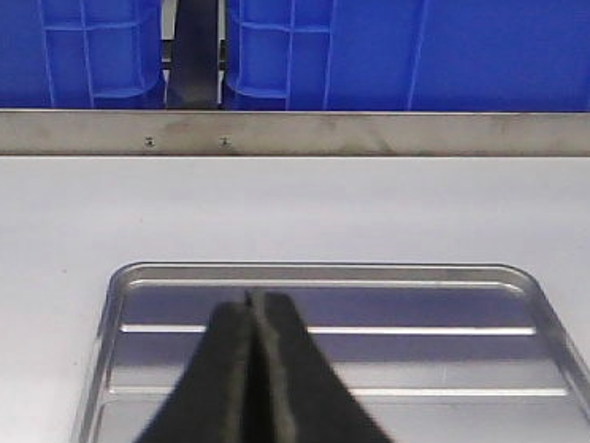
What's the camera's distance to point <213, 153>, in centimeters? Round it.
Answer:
59 centimeters
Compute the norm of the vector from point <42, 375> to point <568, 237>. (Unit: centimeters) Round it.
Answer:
33 centimeters
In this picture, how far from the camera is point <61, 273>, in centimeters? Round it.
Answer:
45 centimeters
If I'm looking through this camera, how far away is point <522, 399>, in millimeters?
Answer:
383 millimeters
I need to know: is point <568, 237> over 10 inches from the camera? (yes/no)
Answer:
Yes
